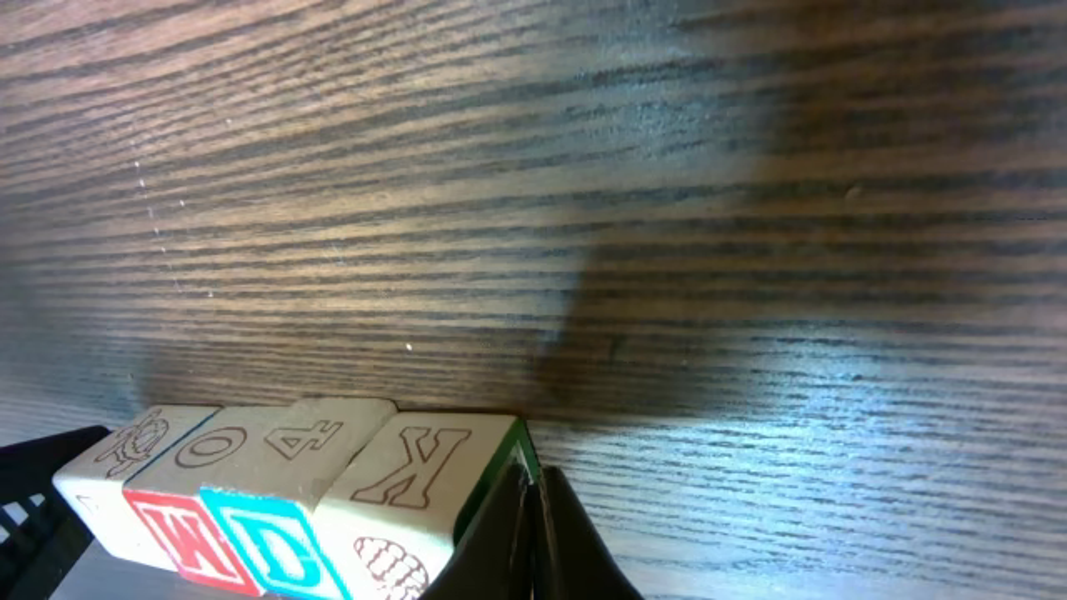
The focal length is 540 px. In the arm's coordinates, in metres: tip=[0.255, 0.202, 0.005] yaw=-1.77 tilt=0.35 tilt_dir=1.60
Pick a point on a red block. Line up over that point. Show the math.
Red block: at (175, 517)
Where the gripper would land: (553, 440)
Error right in the image ~ -0.078 m
Error up in the image ~ -0.023 m
Image right, in the arm's axes = (cos(yaw), sin(yaw)) = (cos(-1.77), sin(-1.77)) = (-0.198, -0.980)
Image up, in the arm's axes = (-sin(yaw), cos(yaw)) = (0.980, -0.198)
Move = error right * image right + error up * image up = -0.078 * (-0.198, -0.980) + (-0.023) * (0.980, -0.198) = (-0.007, 0.081) m
Goal = tip + move = (0.255, 0.202) + (-0.007, 0.081) = (0.248, 0.283) m
Length of the move = sqrt((-0.007)**2 + 0.081**2) = 0.081 m
Lined up already (within 0.02 m)? 0.081 >= 0.02, so no
